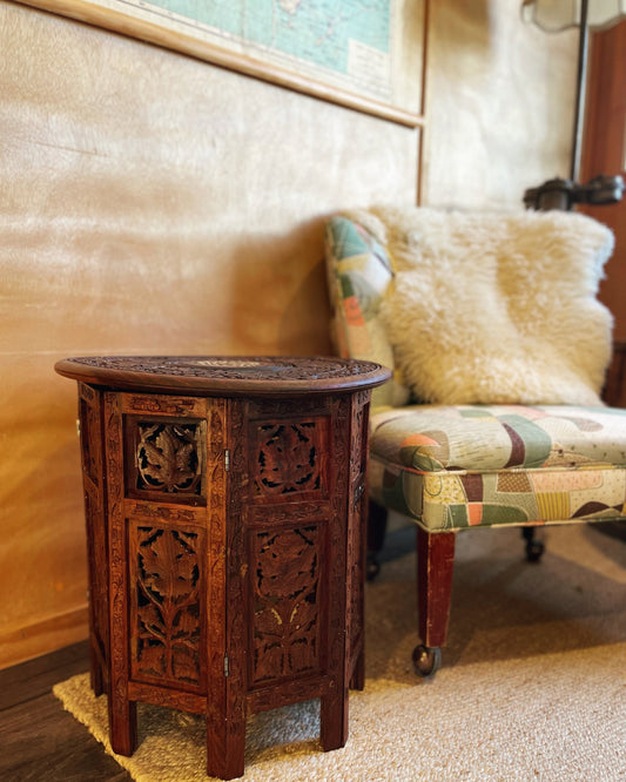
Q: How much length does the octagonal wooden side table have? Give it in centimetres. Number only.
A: 54.0
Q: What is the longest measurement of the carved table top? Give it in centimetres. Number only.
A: 42.5
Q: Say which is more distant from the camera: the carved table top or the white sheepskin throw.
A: white sheepskin throw
